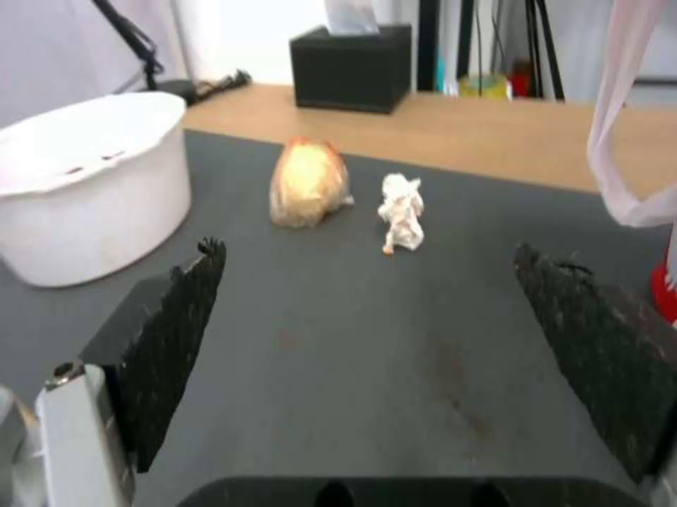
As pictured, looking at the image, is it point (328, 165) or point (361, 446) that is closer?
point (361, 446)

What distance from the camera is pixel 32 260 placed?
0.32 metres

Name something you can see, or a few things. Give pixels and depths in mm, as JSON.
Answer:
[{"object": "tissue", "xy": [403, 210], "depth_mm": 319}, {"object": "ball", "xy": [307, 182], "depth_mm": 361}]

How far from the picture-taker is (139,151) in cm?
31.4

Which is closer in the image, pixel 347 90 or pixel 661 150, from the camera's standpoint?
pixel 661 150

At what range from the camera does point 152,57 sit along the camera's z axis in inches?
29.90

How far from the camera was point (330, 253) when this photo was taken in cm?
34.6

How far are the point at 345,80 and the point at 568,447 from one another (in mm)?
528

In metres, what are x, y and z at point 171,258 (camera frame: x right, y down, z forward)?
(-0.179, 0.003, 0.363)

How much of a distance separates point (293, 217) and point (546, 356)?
24.5 centimetres

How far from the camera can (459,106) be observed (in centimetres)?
59.5

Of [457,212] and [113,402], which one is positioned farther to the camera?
[457,212]

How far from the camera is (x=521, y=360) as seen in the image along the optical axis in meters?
0.25

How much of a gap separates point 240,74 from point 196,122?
0.22m

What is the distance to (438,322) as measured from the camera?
0.909 feet

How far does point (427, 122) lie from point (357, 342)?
1.245ft

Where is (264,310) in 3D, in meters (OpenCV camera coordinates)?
(-0.067, 0.037, 0.302)

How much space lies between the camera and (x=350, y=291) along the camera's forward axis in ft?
1.01
